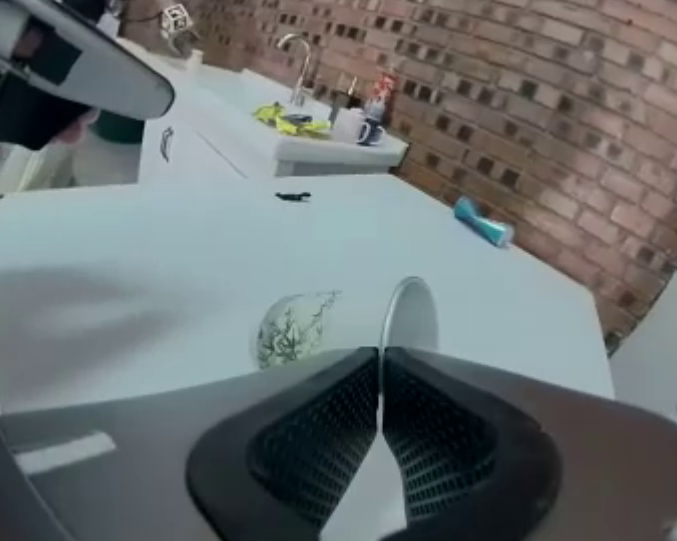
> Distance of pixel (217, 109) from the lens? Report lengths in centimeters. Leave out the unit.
66.8
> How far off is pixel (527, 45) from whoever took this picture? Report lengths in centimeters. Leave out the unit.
55.5
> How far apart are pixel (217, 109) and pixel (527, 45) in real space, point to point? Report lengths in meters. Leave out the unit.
0.838
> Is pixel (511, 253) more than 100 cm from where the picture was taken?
No.
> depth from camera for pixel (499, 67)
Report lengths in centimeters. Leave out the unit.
62.3
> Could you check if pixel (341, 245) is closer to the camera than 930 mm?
Yes.
